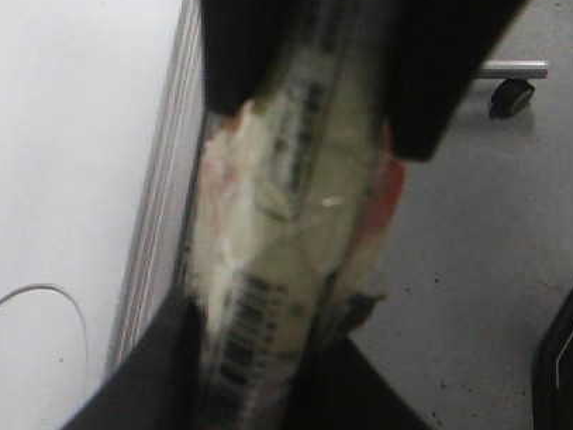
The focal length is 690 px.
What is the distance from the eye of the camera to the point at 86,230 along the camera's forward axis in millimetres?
237

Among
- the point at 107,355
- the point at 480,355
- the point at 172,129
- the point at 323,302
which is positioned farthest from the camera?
the point at 480,355

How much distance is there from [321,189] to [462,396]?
0.980 meters

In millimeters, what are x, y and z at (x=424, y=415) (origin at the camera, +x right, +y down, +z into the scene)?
(186, 270, 1001)

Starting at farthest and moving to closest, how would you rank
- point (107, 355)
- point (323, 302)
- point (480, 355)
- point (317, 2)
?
point (480, 355)
point (107, 355)
point (323, 302)
point (317, 2)

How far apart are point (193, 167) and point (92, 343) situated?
0.075 m

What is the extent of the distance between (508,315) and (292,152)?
1.003m

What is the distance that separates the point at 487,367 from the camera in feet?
3.299

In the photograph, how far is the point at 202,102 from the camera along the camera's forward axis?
0.272 meters

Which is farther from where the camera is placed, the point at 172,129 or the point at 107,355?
the point at 172,129

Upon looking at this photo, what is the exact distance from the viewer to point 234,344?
0.090 meters

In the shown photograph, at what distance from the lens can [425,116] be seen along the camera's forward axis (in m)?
0.075

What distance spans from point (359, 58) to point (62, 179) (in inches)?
7.16

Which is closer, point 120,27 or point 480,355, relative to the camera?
point 120,27

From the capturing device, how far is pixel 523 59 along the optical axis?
3.721 feet

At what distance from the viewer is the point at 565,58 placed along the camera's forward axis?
1.124 meters

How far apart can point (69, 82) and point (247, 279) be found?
0.178 metres

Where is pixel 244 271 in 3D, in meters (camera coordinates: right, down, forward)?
(-0.005, 0.007, 0.085)

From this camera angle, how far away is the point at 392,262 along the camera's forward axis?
107.3cm

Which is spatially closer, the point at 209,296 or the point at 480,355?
the point at 209,296

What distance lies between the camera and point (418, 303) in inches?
41.25

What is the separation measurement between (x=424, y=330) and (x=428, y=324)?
0.010 metres

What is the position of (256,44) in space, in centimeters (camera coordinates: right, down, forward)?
(-0.3, -1.8, 7.2)
